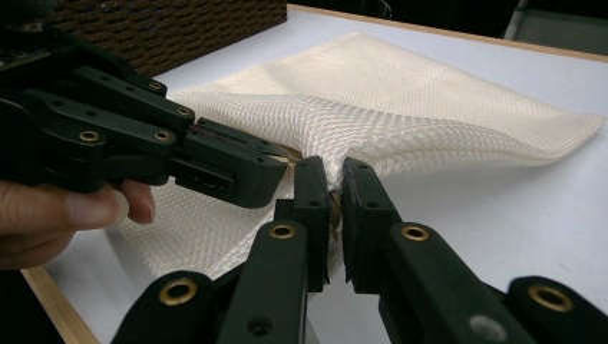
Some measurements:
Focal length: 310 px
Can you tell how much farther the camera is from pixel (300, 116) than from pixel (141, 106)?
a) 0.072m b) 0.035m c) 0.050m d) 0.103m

b) 0.035m

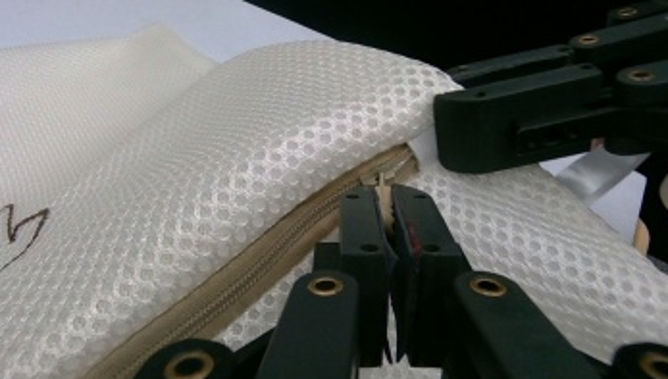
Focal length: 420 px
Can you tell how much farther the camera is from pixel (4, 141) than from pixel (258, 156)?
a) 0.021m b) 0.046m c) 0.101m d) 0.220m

c) 0.101m

